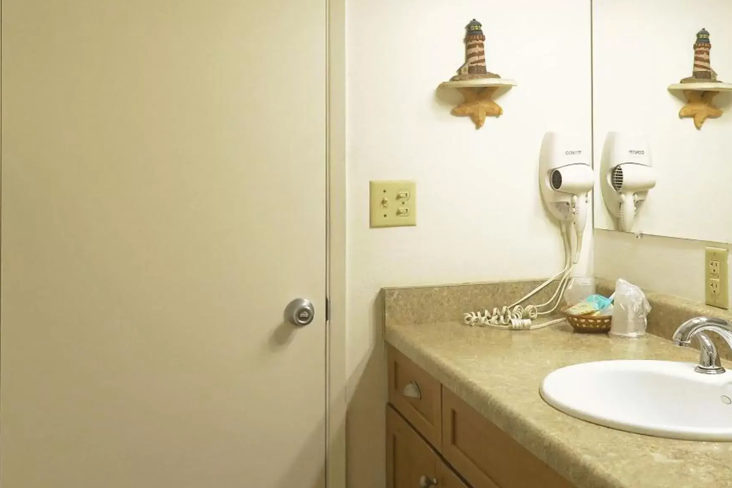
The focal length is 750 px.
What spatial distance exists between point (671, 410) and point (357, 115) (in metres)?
0.98

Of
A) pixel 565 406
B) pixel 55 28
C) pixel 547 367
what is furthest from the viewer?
pixel 55 28

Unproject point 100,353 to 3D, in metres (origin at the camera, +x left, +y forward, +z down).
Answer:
(0.59, 1.76, 0.24)

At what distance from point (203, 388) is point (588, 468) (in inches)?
43.2

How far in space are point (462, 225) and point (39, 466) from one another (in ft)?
3.66

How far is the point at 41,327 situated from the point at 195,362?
1.11 ft

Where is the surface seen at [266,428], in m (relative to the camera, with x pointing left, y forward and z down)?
(0.23, 1.83, 0.44)

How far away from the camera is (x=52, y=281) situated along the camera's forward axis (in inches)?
68.2

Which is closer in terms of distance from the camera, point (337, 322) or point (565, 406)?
point (565, 406)

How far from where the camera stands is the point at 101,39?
172cm

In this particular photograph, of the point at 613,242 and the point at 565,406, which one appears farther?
the point at 613,242

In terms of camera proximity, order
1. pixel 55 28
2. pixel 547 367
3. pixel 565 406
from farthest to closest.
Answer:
1. pixel 55 28
2. pixel 547 367
3. pixel 565 406

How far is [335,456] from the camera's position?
6.13ft

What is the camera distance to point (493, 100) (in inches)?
74.8

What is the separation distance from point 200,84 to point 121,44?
0.19m

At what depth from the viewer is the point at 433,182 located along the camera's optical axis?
1.90m

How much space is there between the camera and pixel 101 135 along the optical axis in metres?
1.73

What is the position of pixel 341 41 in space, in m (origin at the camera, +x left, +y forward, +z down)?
(0.06, 1.82, -0.49)

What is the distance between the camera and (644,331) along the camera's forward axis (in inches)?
67.0

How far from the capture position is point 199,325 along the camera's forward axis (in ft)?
5.88

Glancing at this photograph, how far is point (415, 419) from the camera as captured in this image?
167 cm

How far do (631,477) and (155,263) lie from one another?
1217mm

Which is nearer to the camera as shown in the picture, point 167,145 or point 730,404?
point 730,404
